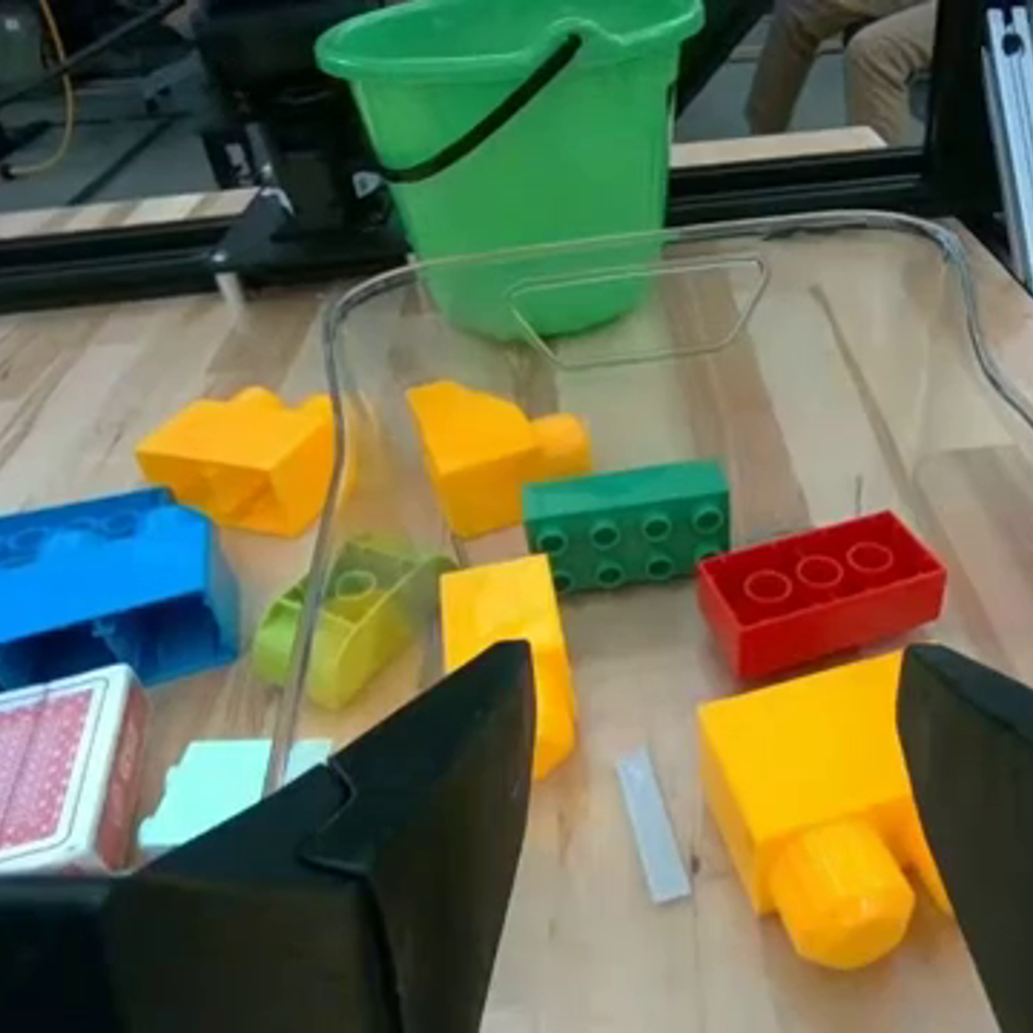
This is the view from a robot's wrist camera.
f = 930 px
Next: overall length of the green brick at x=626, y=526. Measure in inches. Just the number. 2.4
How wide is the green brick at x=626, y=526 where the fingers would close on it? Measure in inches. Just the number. 1.4
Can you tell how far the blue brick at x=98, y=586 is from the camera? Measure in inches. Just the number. 11.1
